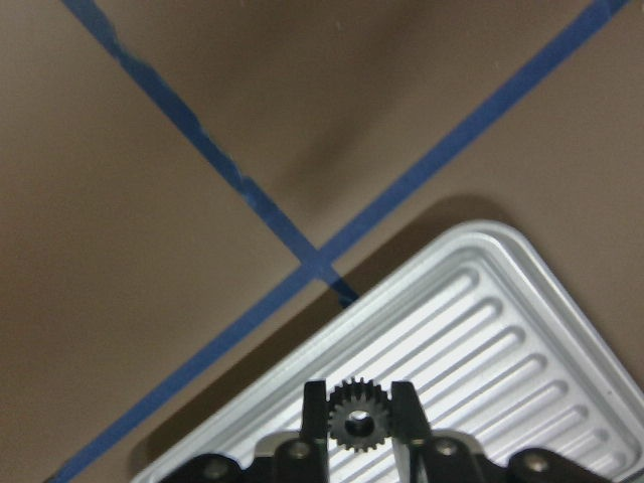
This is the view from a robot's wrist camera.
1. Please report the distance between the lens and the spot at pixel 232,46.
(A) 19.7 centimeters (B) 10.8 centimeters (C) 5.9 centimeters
(A)
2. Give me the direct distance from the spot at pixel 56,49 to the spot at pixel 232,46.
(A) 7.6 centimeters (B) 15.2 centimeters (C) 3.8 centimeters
(A)
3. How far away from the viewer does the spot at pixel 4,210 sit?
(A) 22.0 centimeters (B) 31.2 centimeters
(A)
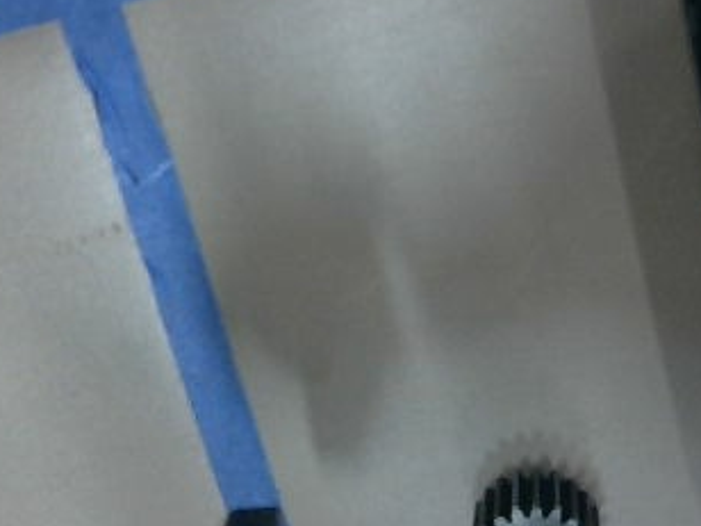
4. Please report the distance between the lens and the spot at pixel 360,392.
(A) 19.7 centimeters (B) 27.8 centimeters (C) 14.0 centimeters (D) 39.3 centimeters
(A)
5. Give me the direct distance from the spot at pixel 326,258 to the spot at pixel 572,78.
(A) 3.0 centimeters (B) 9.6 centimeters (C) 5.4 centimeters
(C)
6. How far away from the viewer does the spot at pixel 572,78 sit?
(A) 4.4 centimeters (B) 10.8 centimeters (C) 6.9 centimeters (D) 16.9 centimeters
(D)
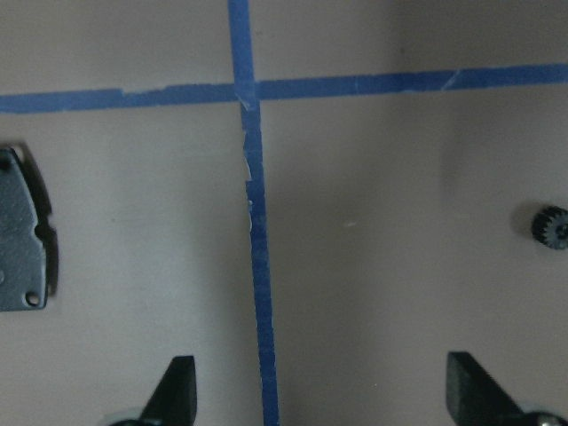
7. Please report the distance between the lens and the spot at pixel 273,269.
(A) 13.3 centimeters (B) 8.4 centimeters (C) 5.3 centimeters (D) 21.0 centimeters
(D)
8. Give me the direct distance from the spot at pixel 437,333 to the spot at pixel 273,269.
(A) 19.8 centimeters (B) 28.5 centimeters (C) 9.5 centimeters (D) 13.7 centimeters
(C)
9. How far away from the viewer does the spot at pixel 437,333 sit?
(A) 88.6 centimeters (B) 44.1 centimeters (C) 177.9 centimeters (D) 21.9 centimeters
(D)
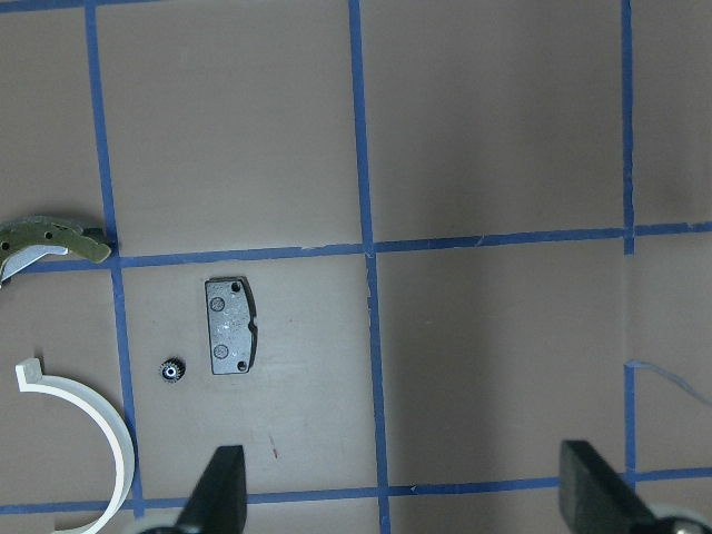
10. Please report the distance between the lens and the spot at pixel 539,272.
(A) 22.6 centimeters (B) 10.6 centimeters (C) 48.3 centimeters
(C)
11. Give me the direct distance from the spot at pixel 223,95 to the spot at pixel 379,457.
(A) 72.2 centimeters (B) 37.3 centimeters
(B)
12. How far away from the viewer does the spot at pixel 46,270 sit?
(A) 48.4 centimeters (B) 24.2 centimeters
(A)
